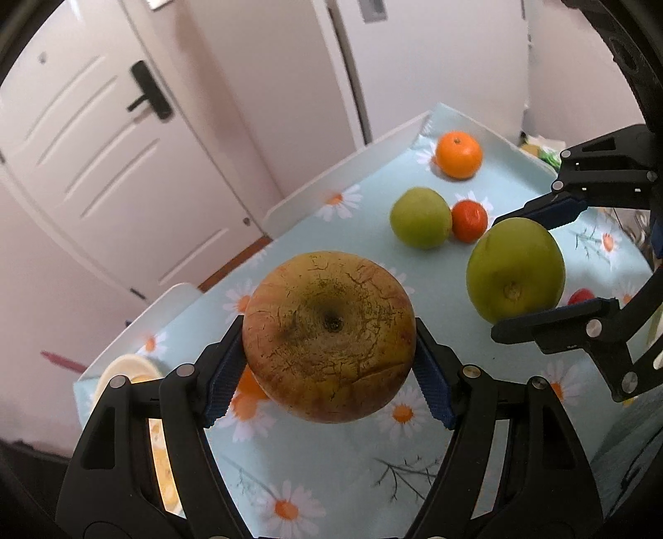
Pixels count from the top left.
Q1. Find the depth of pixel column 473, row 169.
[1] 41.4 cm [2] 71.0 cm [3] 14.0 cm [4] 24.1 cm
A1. 4

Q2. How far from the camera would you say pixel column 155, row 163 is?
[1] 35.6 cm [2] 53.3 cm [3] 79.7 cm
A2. 3

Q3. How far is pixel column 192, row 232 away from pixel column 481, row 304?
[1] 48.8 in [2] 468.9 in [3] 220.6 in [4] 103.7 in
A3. 1

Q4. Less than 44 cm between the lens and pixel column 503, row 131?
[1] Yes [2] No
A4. 2

